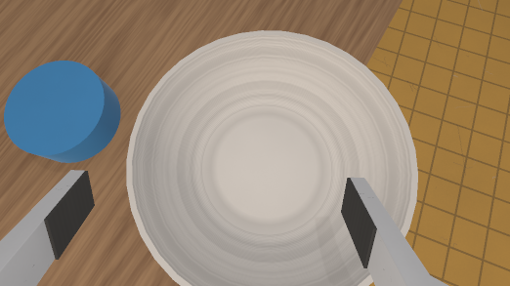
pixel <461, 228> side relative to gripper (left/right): Right.
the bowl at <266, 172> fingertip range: 6.6 cm.
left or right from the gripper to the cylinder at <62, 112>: Left.
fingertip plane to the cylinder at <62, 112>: 6.3 cm.
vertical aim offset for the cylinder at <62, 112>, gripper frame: 1.0 cm up.
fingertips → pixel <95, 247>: 10.5 cm.
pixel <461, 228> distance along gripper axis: 3.5 cm.
